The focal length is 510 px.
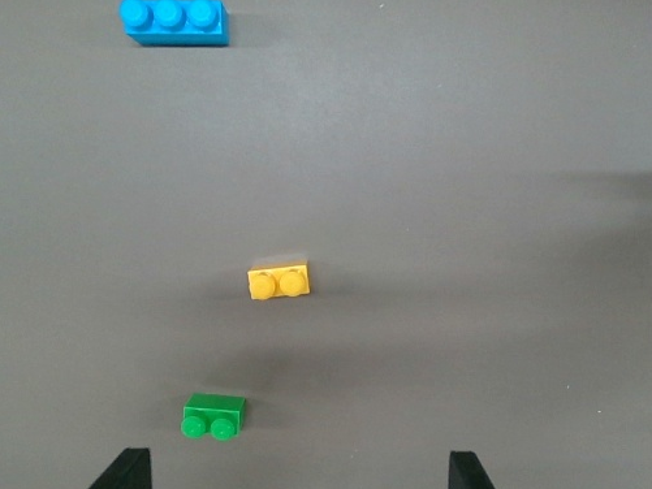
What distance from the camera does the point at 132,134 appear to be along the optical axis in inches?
21.61

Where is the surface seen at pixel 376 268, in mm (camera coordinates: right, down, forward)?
(58, 28, 572)

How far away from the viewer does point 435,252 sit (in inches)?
22.48

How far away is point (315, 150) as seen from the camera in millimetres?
555

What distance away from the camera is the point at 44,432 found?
591 millimetres

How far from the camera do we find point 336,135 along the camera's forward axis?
0.553 meters

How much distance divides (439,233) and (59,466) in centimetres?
53.2

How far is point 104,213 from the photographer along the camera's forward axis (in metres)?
0.559

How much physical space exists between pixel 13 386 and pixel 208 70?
1.401 ft

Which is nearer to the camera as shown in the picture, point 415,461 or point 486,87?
point 486,87

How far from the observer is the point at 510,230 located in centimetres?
56.9

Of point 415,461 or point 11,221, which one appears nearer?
point 11,221

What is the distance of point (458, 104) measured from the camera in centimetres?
55.0

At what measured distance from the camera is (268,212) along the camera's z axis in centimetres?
56.2

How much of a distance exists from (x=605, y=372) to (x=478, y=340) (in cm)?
16.5

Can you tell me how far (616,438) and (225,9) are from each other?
26.57 inches

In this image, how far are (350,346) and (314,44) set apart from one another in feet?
1.096

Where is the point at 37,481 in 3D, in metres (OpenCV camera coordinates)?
(-0.351, 0.289, 0.599)

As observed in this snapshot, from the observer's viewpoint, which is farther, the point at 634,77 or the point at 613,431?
the point at 613,431

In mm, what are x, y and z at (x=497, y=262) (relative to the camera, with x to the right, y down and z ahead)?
(197, 20, 574)

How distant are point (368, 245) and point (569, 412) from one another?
325 mm
